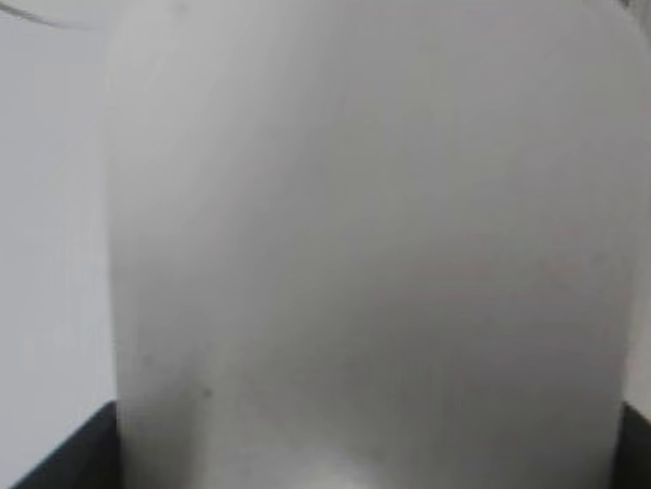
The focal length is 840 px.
how far is the spot at pixel <381, 376> from the eraser at <374, 328> in real life
About 0.006 m, straight-line.
Need the closer of the spot at pixel <67, 386> and the spot at pixel <203, 174> to the camera.
The spot at pixel <203, 174> is nearer.
Which object lies further away from the lens, the spot at pixel <125, 151> or the spot at pixel <89, 342>?
The spot at pixel <89, 342> is deeper.
Give me the range from the camera to the spot at pixel <381, 376>.
Roughly 0.097 m from the viewpoint.
What's the spatial distance between the spot at pixel <203, 174> and the spot at pixel <136, 337>?
Roughly 0.021 m in a straight line.
From the spot at pixel <89, 342>, how far is the spot at pixel <67, 386>?
Roughly 0.015 m in a straight line.
What's the depth to the eraser at <374, 328>?
Its depth is about 0.096 m.
What's the distance between the spot at pixel <358, 45> and the spot at pixel <125, 151>?
About 0.029 m, straight-line.
